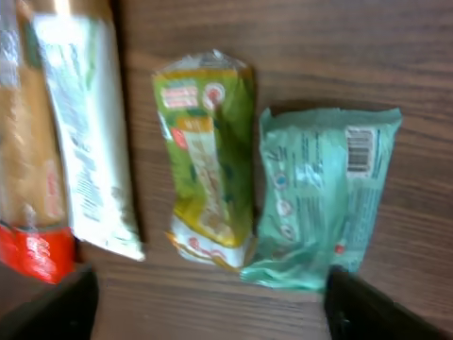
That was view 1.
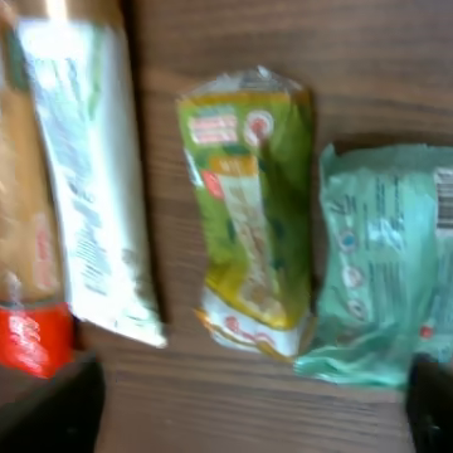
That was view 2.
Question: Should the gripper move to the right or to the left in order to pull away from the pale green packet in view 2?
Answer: Left

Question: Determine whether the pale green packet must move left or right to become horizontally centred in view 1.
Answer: Left

